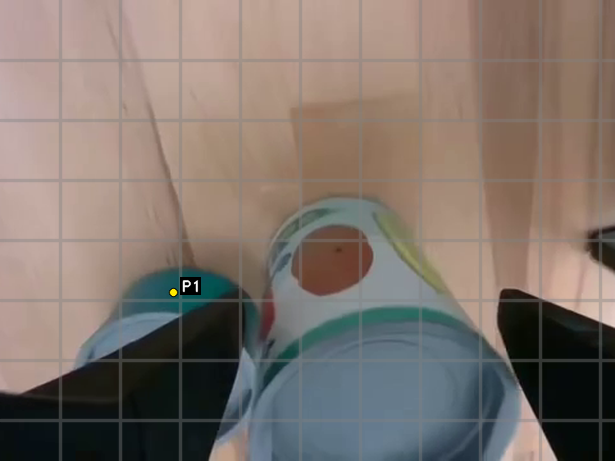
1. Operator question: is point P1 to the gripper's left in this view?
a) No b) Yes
b
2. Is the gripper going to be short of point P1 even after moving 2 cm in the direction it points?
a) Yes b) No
a
